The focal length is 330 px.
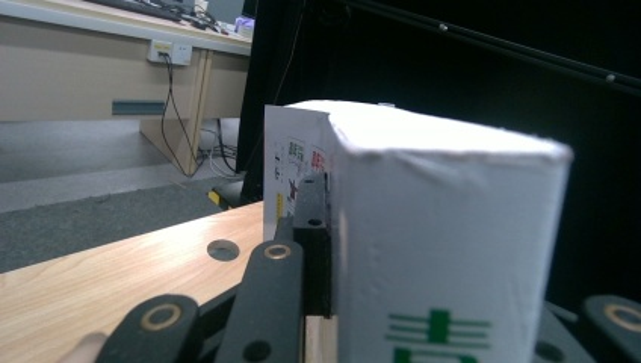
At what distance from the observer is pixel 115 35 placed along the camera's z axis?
1207 millimetres

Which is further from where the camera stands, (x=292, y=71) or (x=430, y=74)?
(x=292, y=71)

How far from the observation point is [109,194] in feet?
4.755

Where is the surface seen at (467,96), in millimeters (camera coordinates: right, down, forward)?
(507, -292, 1121)

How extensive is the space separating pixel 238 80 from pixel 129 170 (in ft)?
2.355

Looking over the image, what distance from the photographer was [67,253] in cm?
111.6

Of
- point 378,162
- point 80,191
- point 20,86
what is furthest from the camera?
point 80,191

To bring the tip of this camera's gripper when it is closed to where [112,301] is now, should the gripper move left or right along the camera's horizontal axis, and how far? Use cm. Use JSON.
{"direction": "left", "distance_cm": 25.3}

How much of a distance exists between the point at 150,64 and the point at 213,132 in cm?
80.3

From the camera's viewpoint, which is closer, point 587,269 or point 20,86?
point 587,269

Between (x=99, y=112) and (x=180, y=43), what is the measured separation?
0.436 metres

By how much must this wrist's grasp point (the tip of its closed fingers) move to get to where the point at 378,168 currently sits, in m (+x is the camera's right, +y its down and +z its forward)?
(-0.002, -0.009, -0.061)

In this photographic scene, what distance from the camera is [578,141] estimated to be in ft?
3.029

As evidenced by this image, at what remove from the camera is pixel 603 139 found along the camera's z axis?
885mm

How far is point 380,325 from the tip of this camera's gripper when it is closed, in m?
0.058

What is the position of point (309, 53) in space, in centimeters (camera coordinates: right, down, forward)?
(-5.2, -58.2, 149.7)

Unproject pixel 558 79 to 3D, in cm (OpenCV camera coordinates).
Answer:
(67.7, -28.8, 92.2)

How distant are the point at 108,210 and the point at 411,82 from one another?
1.344 meters

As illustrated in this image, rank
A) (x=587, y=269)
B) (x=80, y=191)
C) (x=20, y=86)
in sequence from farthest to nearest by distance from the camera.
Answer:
(x=80, y=191)
(x=20, y=86)
(x=587, y=269)

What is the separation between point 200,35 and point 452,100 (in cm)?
109.3

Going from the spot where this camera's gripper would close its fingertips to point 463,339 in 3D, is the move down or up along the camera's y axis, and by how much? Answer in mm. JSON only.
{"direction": "down", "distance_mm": 21}

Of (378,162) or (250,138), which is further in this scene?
(250,138)

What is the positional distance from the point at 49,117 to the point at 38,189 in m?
0.352

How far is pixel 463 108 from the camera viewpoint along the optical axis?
3.745ft

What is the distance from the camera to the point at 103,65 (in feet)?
4.034

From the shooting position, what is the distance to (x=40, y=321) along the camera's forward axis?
336 millimetres

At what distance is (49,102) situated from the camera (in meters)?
1.168
